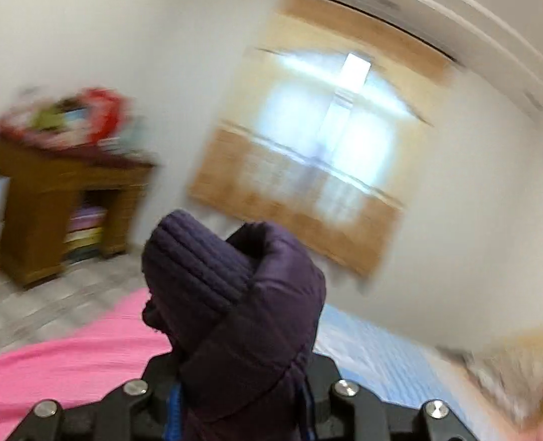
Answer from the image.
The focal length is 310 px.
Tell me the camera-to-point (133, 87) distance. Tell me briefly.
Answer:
Close to 2.06 meters.
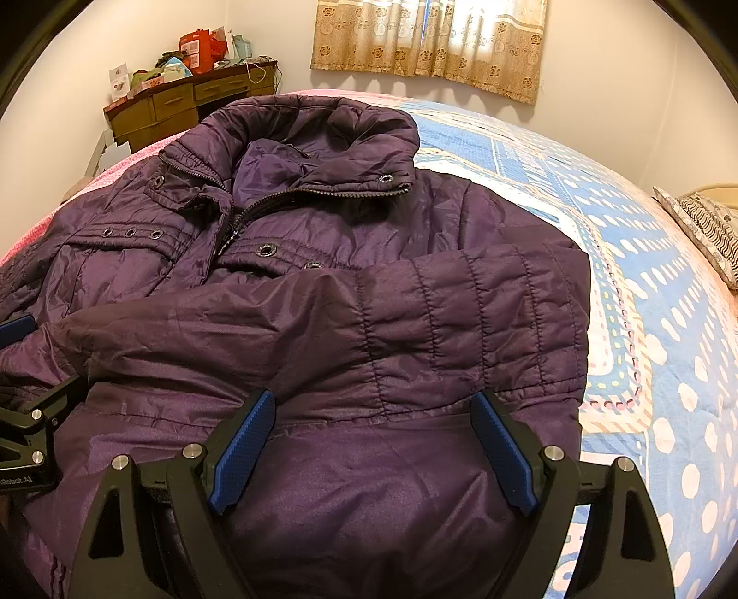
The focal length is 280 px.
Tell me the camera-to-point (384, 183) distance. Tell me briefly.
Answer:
Close to 0.14 meters.
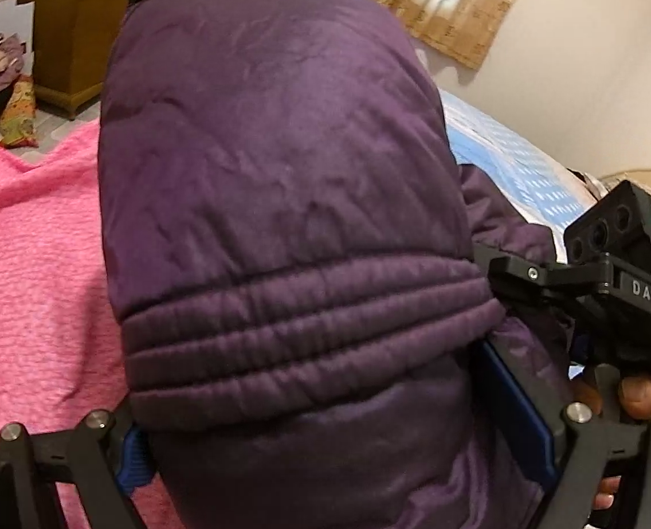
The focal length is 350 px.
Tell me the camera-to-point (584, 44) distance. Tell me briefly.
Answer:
Close to 1.43 meters.
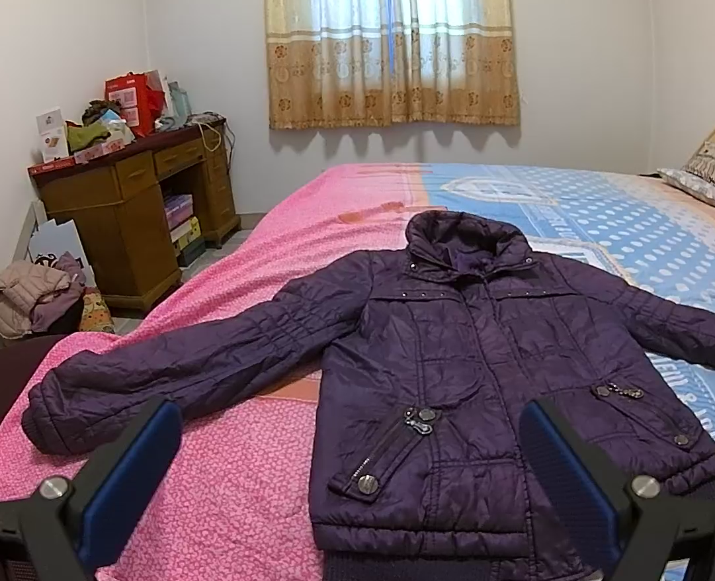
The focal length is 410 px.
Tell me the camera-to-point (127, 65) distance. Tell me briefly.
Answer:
Close to 1.89 meters.
